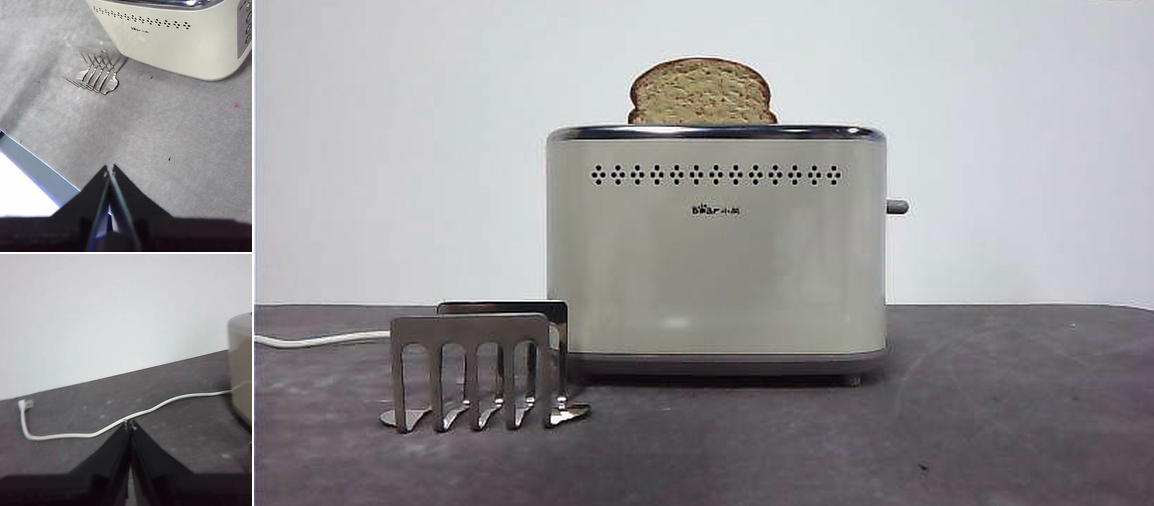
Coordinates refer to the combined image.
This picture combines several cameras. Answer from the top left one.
Identify whether the toaster near (x=184, y=36) is left or right of the gripper in the image. Tell me briefly.
Looks like right.
From the hand camera, give the toaster near (x=184, y=36)'s vertical offset from the gripper centerline. (Unit: centimetres) Tell me briefly.
Roughly 6.7 cm up.
Could you estimate how far the toaster near (x=184, y=36) is from the camera in centimetres? Tell me briefly.
31.3 cm, roughly.
